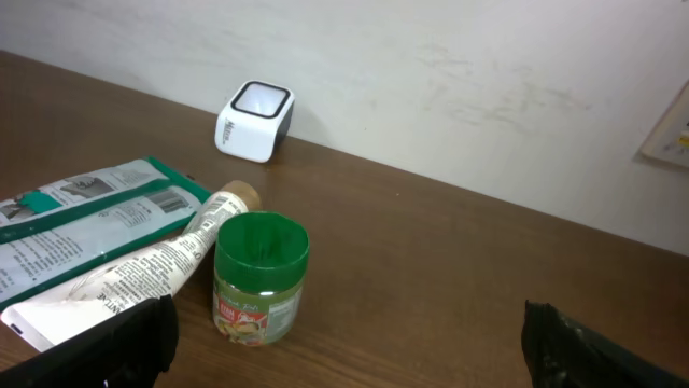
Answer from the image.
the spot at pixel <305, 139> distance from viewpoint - 65 centimetres
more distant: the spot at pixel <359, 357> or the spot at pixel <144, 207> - The spot at pixel <144, 207>
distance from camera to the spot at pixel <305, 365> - 26 centimetres
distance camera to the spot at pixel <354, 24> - 55 centimetres
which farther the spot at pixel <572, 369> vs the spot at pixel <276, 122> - The spot at pixel <276, 122>
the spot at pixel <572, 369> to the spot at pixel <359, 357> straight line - 23 centimetres
